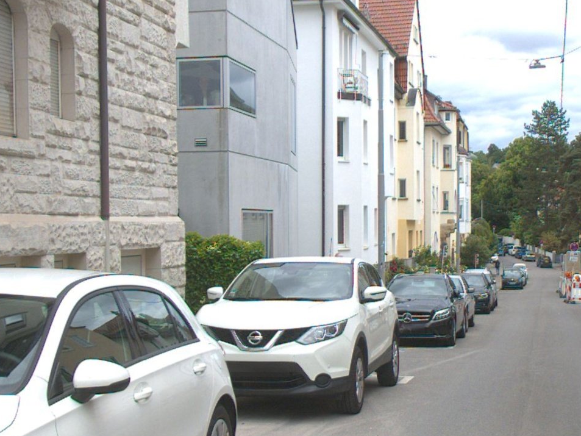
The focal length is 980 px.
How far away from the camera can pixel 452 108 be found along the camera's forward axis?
73962 millimetres

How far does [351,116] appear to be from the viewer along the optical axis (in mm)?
37319

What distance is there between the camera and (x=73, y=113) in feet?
41.5

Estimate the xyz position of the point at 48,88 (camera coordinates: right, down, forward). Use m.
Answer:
(-2.86, -1.46, 11.90)

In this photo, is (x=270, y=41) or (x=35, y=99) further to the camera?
(x=270, y=41)

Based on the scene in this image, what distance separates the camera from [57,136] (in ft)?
39.6

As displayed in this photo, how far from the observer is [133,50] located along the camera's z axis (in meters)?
14.3

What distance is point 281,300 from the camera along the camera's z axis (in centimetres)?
1034

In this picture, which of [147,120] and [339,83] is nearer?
[147,120]

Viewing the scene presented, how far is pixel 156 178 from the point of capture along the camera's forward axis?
15.0 meters

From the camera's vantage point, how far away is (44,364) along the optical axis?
13.6 ft

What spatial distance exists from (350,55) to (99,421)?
120 feet

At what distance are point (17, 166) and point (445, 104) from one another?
214ft

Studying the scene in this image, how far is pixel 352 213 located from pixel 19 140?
26581 millimetres

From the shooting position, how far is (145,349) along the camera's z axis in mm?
5109

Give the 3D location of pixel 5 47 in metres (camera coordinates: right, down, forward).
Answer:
(-3.20, -1.82, 11.34)

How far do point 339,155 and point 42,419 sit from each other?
3727 cm

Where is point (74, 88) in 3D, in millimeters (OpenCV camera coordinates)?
(-2711, -1543, 12618)

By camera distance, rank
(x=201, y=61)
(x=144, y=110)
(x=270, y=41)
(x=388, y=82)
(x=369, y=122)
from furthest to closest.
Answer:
1. (x=388, y=82)
2. (x=369, y=122)
3. (x=270, y=41)
4. (x=201, y=61)
5. (x=144, y=110)

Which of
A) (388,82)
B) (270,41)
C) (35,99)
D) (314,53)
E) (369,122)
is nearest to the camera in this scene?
(35,99)

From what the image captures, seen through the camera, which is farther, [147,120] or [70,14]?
[147,120]

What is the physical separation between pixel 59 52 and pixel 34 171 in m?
1.79

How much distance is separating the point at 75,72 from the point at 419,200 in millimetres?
47425
